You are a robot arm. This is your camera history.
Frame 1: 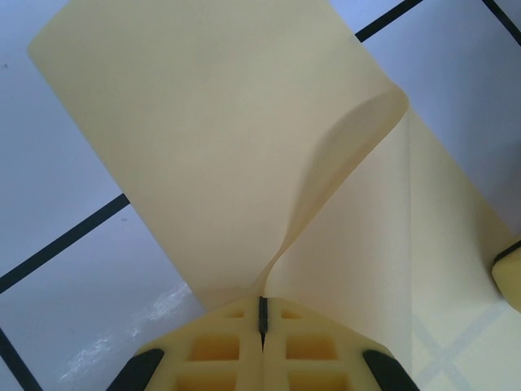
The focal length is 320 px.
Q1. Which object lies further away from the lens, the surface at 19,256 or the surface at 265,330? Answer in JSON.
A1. {"answer": "surface at 19,256"}

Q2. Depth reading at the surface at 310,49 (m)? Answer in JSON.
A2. {"answer_m": 0.111}

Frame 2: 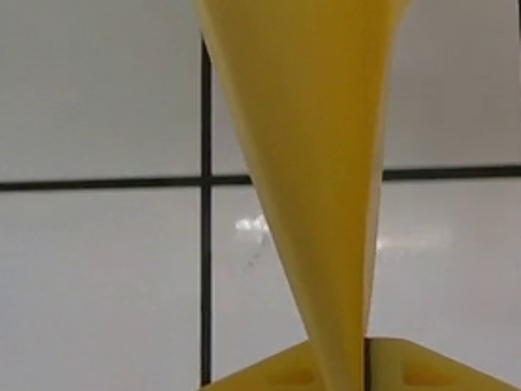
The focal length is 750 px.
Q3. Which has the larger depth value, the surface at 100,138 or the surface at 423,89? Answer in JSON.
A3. {"answer": "surface at 100,138"}

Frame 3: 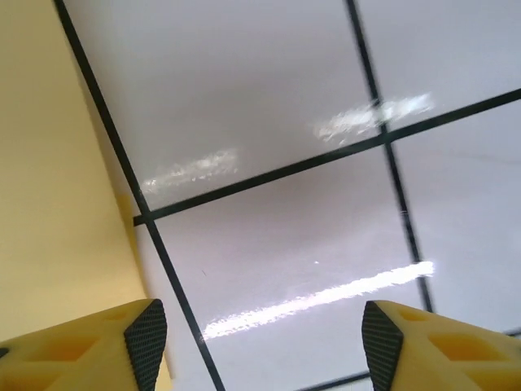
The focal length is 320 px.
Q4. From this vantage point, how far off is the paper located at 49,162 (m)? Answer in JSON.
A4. {"answer_m": 0.128}

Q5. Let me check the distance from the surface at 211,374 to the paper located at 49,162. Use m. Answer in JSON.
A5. {"answer_m": 0.115}

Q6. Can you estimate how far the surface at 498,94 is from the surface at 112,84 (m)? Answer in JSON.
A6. {"answer_m": 0.146}

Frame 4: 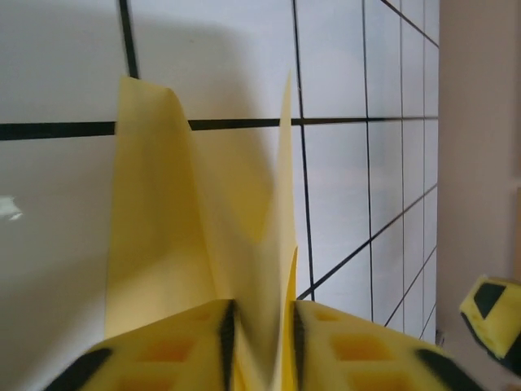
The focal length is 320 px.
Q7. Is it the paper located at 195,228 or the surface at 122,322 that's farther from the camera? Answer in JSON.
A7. {"answer": "paper located at 195,228"}

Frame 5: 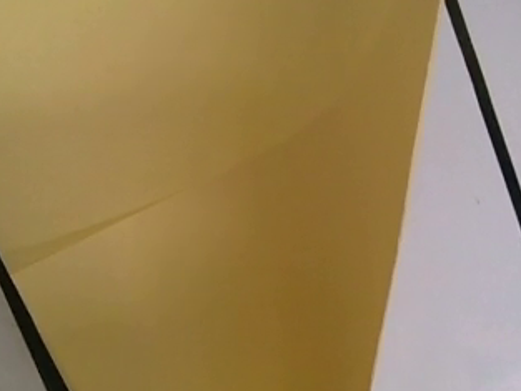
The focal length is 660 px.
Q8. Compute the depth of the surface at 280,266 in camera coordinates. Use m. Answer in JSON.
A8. {"answer_m": 0.115}

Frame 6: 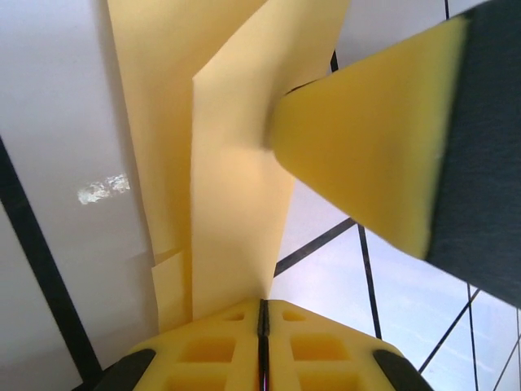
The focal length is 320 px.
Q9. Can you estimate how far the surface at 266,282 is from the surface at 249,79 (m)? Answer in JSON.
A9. {"answer_m": 0.056}

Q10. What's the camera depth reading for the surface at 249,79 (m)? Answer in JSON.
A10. {"answer_m": 0.070}

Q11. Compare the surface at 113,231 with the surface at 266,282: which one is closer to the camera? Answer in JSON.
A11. {"answer": "surface at 113,231"}

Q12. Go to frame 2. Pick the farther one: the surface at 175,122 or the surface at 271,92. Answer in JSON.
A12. {"answer": "surface at 175,122"}

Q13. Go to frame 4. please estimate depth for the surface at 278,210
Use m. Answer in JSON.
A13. {"answer_m": 0.164}

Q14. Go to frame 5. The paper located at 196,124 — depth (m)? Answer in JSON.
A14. {"answer_m": 0.113}

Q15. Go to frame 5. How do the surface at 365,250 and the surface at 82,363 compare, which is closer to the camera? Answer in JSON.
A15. {"answer": "surface at 82,363"}

